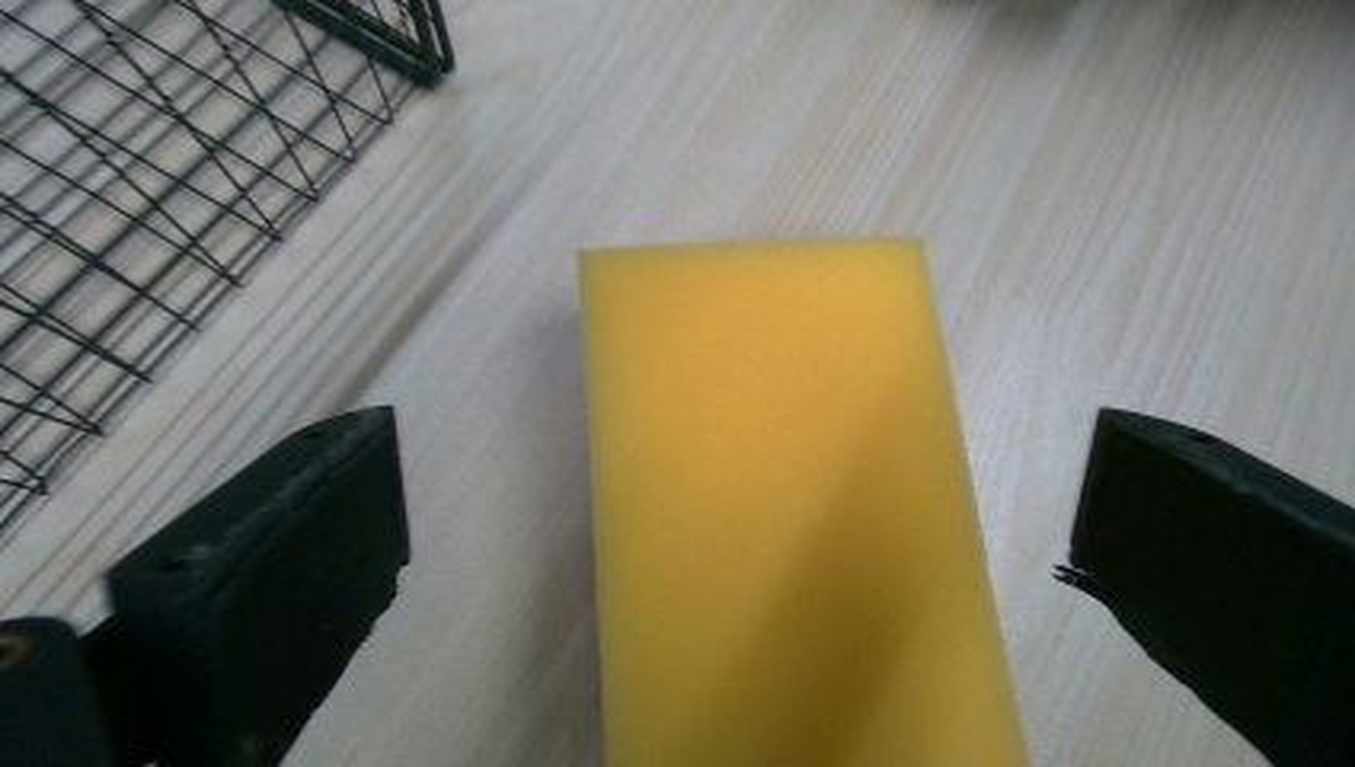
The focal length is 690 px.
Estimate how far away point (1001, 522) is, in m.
0.158
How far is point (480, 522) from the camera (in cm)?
14.5
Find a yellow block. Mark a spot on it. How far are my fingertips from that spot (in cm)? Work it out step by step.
Where the fingertips would meet: pixel (740, 423), depth ≈ 11.2 cm
Yellow block: pixel (803, 637), depth ≈ 11.3 cm
Ahead = object depth - fingertip depth = 11.3 - 11.2 = 0.1 cm
Right of the fingertips ≈ 1.1 cm
Down from the fingertips ≈ 3.5 cm
Distance = √(ahead² + right² + down²) = √(0.1² + 1.1² + 3.5²) = 3.7 cm
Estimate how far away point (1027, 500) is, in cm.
16.0
